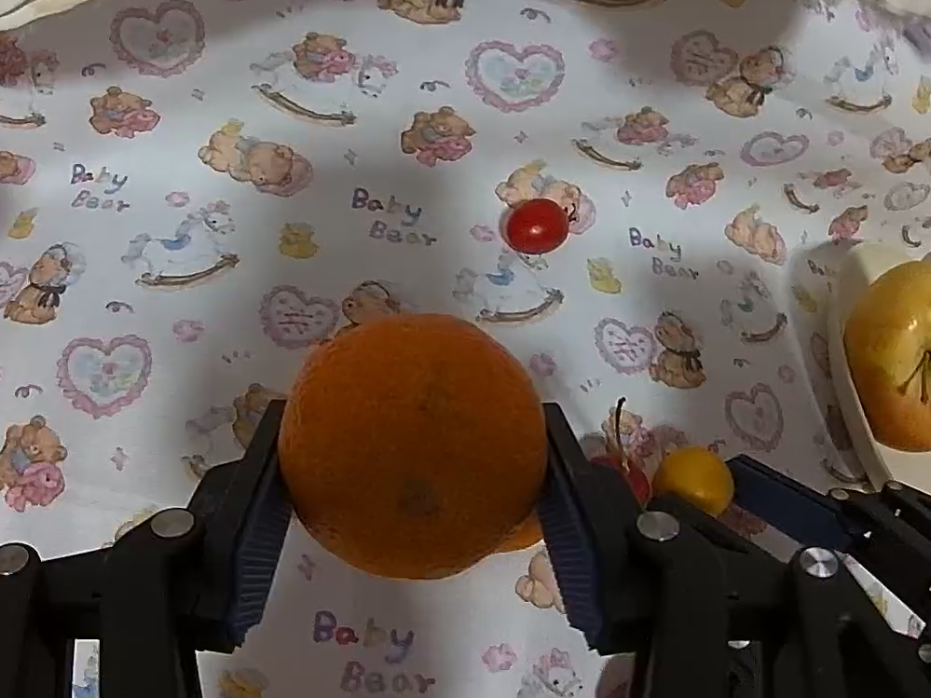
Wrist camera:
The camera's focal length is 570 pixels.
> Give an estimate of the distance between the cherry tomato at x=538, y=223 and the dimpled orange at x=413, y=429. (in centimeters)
15.7 centimeters
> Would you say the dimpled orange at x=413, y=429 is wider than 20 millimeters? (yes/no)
Yes
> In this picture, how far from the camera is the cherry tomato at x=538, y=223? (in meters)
0.232 meters
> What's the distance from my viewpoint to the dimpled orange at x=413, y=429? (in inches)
3.6 inches
